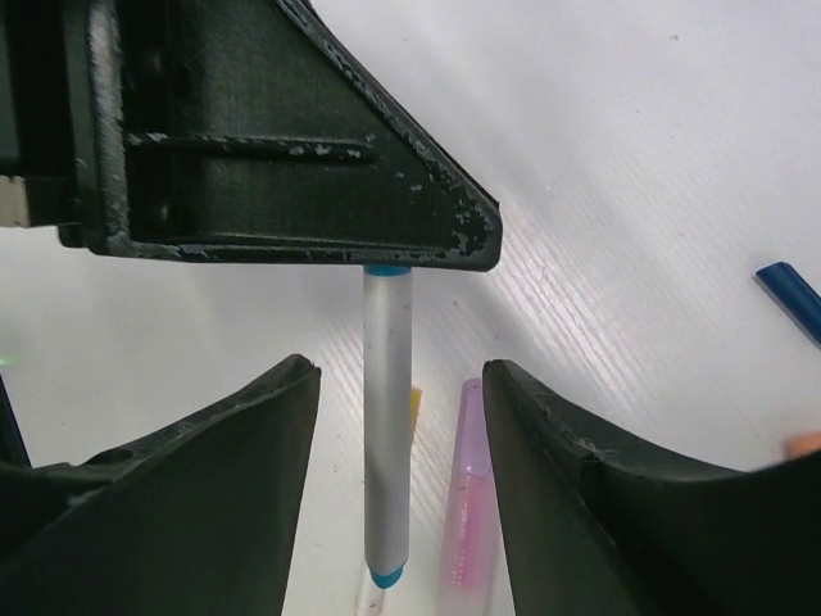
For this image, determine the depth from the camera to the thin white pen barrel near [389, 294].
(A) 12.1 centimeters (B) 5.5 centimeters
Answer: A
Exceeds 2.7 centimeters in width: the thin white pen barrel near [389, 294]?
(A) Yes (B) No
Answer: B
